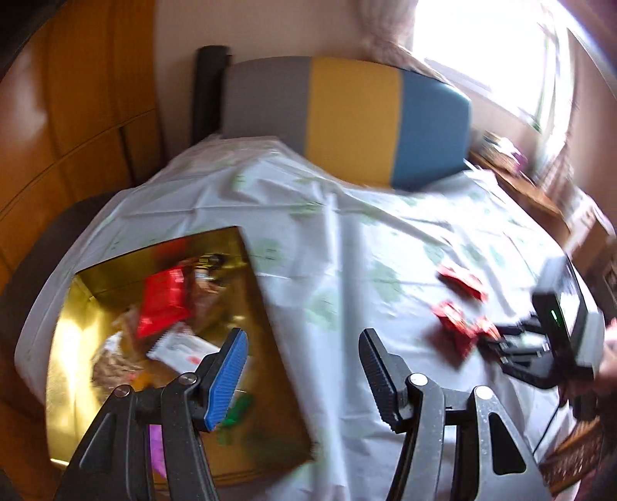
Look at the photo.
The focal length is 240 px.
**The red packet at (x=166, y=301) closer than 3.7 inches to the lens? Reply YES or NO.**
NO

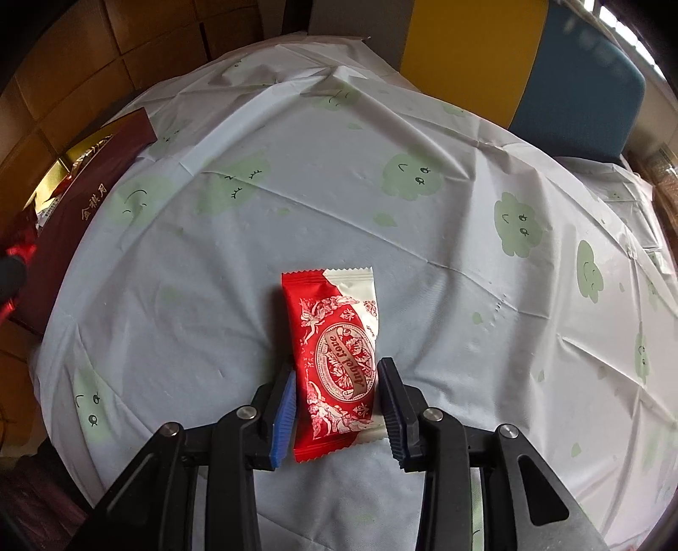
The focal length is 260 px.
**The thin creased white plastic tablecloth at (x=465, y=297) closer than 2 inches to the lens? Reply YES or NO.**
NO

